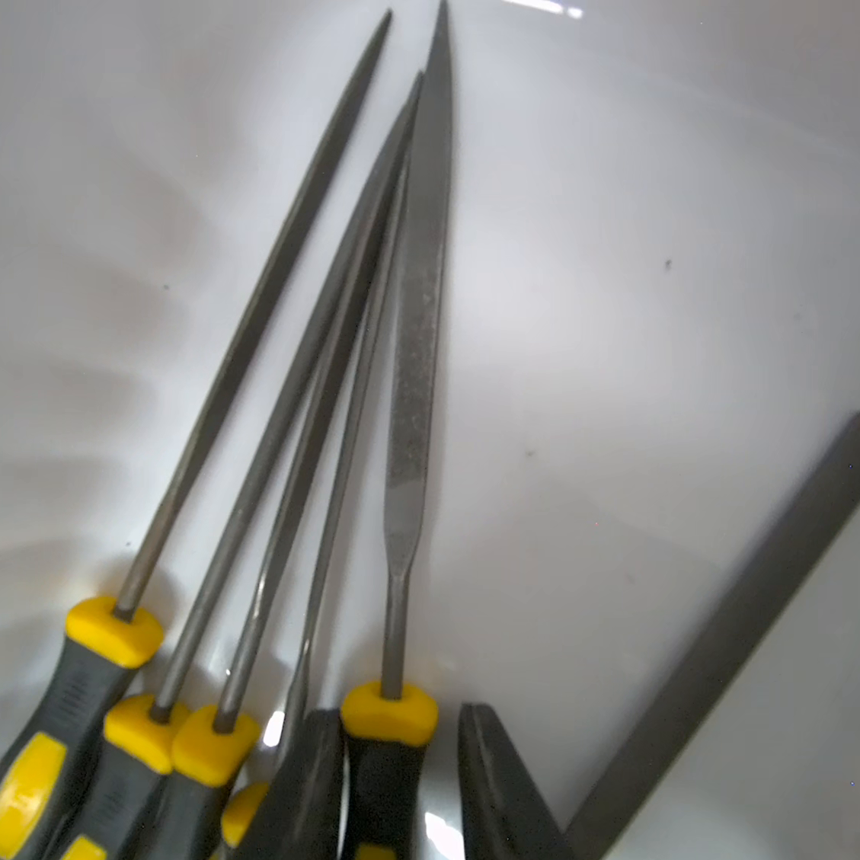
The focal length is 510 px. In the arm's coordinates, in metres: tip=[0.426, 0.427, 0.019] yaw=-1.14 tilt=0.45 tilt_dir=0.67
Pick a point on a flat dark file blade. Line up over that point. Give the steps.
Flat dark file blade: at (742, 626)
Spot straight below the gripper: (414, 744)
Error right in the picture ≈ 0.057 m
Error up in the picture ≈ 0.023 m
Picture right, in the arm's axes = (cos(yaw), sin(yaw)) = (cos(-1.14), sin(-1.14)) = (0.418, -0.909)
Picture up, in the arm's axes = (-sin(yaw), cos(yaw)) = (0.909, 0.418)
Move = error right · picture right + error up · picture up = 0.057 · (0.418, -0.909) + 0.023 · (0.909, 0.418) = (0.045, -0.042) m
Goal = tip + move = (0.426, 0.427) + (0.045, -0.042) = (0.471, 0.385) m
Length of the move = √(0.045² + (-0.042)²) = 0.062 m
Lined up to begin with (within 0.02 m)? 0.062 ≥ 0.02, so no
